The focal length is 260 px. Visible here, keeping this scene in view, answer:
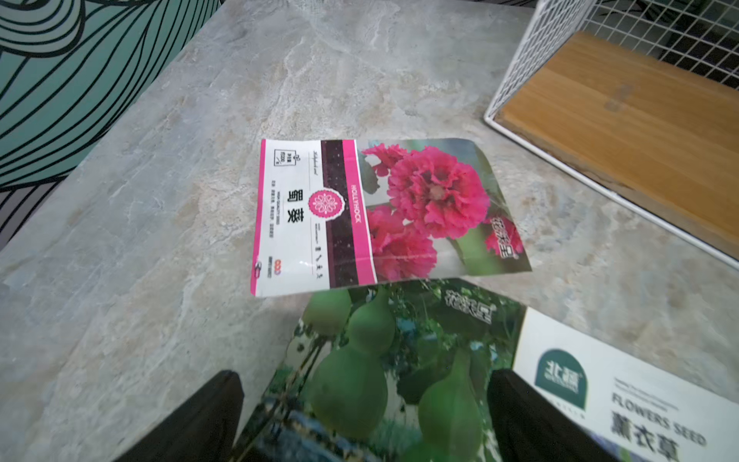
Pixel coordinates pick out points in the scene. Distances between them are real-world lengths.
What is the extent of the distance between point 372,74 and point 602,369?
280 mm

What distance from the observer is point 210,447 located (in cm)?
7.9

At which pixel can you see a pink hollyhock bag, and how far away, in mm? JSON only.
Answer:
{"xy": [383, 215], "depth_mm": 178}

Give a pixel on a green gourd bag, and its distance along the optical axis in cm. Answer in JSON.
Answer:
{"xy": [392, 359], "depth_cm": 13.7}

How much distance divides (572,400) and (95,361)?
0.823 ft

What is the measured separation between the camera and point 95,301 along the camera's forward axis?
0.15m

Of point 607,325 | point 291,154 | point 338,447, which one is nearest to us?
point 338,447

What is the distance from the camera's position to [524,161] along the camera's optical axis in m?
0.21

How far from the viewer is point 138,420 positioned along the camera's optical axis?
0.13 m

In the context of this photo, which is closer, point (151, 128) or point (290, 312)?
point (290, 312)

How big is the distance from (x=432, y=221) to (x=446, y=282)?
1.60 inches

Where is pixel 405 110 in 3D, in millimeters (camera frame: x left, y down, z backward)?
(-37, -106, -238)

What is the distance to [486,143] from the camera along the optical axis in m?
0.22

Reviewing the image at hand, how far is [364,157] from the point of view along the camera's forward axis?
20.2 cm

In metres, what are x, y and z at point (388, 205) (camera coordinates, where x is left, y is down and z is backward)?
(-0.016, -0.018, -0.182)

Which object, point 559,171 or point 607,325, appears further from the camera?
point 559,171

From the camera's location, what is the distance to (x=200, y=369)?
137 millimetres

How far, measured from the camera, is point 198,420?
71 mm

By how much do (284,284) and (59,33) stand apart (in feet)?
0.82
